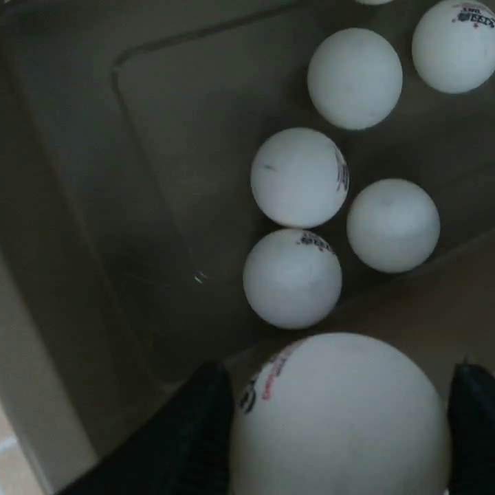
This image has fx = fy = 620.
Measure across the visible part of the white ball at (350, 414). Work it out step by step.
Actual size ≈ 3.7 cm
Endpoints: (236, 414), (445, 414)
Apparent size = 445 - 236 = 209 px
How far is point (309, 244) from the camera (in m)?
0.24
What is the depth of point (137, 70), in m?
0.25
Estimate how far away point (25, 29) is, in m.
0.24
